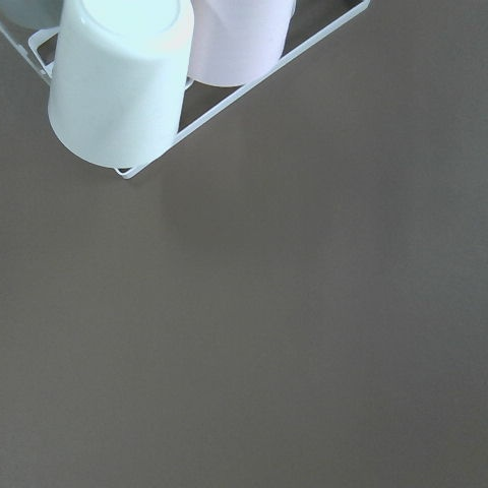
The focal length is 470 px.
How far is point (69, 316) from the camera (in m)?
0.311
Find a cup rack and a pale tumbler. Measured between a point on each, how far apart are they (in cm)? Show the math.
Cup rack: pixel (319, 17), depth ~ 32.7 cm
Pale tumbler: pixel (122, 50), depth ~ 18.6 cm
Offset across the image ~ 14.2 cm
Depth offset = 32.7 - 18.6 = 14.1 cm
Total distance = sqrt(offset across the image**2 + depth offset**2) = sqrt(14.2**2 + 14.1**2) = 20.0 cm
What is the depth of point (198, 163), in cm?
31.4
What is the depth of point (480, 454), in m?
0.295
